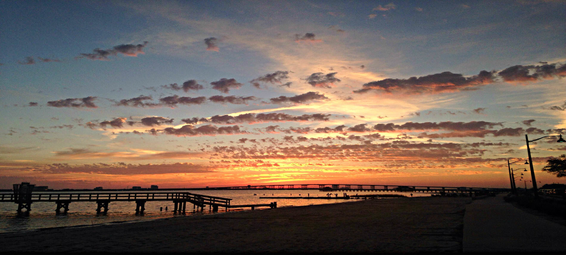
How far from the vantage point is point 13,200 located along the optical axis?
168ft

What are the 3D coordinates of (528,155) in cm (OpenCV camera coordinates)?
(2426, 276, 3172)

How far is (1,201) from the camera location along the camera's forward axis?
45.3 m

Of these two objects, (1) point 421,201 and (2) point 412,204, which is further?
(1) point 421,201

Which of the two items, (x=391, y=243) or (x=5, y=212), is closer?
(x=391, y=243)

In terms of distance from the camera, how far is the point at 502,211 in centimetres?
2291

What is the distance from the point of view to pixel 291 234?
1605 cm

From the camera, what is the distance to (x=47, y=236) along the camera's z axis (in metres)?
17.4

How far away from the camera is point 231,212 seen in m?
40.5

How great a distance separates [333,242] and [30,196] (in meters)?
57.3

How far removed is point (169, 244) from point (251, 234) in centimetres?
433

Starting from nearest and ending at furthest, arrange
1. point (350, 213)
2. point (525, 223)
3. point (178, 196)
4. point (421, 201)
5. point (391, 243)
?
point (391, 243)
point (525, 223)
point (350, 213)
point (178, 196)
point (421, 201)

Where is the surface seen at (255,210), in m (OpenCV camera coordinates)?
(-3.76, 11.46, 44.34)

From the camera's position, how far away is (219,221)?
2512 centimetres

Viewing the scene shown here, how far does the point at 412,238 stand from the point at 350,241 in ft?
8.44

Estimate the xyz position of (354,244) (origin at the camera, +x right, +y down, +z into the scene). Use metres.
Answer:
(2.77, 4.55, 12.52)

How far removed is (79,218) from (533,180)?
5281 centimetres

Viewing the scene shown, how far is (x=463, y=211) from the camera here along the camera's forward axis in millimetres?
28562

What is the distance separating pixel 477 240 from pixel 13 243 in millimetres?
19758

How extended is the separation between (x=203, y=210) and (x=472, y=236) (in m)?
49.7

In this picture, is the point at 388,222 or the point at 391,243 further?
the point at 388,222

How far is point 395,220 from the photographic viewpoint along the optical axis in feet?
73.7

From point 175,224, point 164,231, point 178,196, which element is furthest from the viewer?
point 178,196
